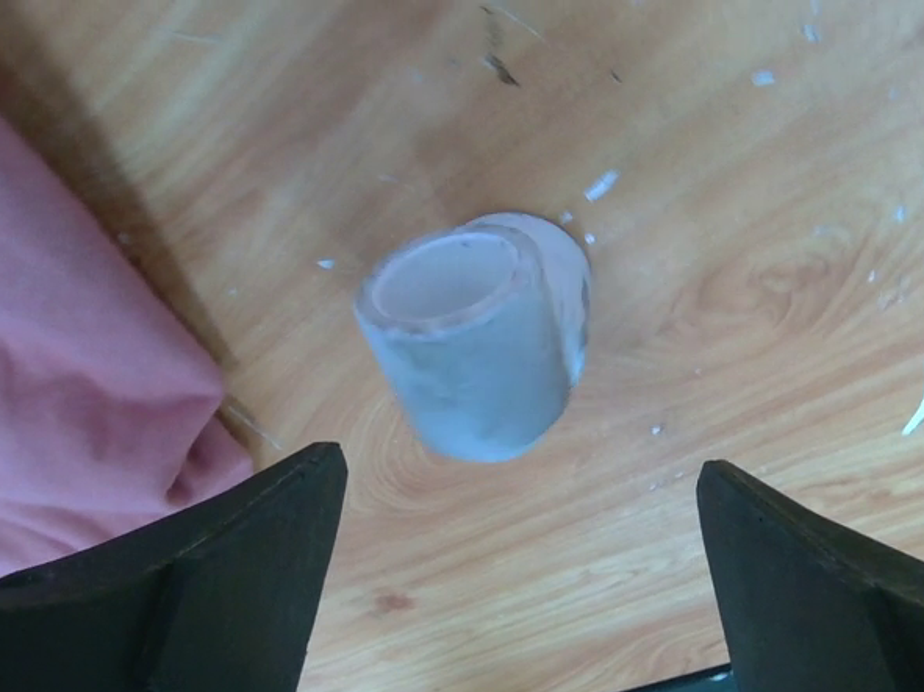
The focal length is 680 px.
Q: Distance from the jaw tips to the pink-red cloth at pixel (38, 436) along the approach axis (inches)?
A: 0.6 inches
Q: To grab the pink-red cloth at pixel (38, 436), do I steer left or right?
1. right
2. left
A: 2.
